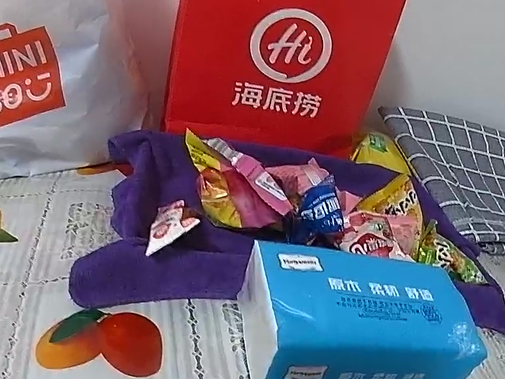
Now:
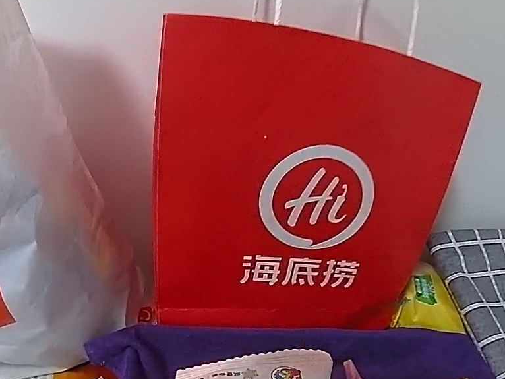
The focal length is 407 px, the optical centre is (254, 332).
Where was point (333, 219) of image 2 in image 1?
[301, 60]
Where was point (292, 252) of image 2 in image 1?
[271, 83]
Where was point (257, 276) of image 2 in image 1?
[245, 100]
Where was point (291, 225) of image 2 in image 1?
[271, 62]
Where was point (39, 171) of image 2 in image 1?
[108, 2]
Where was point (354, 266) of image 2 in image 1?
[317, 100]
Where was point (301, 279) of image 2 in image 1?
[277, 106]
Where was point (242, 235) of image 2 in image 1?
[236, 66]
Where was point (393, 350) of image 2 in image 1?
[349, 174]
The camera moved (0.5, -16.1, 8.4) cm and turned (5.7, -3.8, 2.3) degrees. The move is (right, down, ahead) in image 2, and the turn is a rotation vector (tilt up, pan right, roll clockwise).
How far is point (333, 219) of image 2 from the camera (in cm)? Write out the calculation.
Same point in image 1: (301, 60)
Lens distortion: too large to triangulate
Depth ≈ 28.1 cm
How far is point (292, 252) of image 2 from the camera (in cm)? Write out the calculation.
Same point in image 1: (271, 83)
Lens distortion: too large to triangulate
Depth ≈ 29.9 cm
